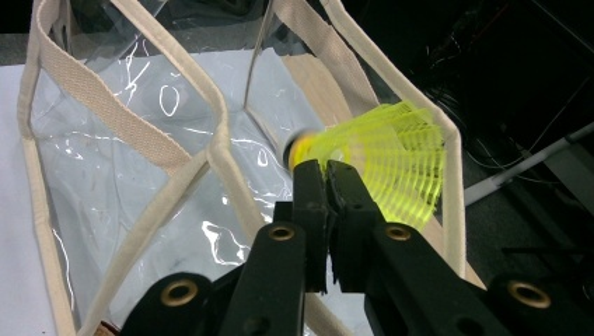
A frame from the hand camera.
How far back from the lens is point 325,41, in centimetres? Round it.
about 24 centimetres
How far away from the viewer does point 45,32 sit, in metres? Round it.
about 0.16 metres
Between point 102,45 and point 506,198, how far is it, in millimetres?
about 1675 millimetres
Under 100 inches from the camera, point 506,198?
yes
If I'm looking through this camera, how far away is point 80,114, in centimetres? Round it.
about 29 centimetres
